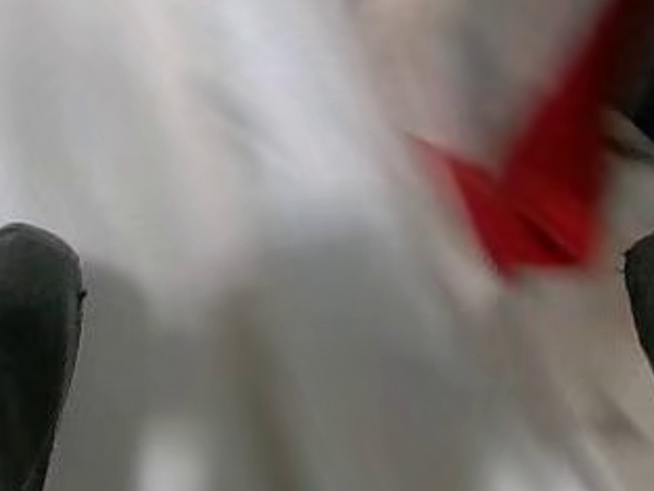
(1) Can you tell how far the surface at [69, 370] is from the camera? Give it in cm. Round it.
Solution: 11
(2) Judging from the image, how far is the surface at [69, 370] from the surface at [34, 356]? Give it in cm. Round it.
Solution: 2
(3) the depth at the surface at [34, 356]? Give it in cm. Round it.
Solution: 8
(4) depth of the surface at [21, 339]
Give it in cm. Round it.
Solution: 8
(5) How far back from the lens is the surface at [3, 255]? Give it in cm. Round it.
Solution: 8
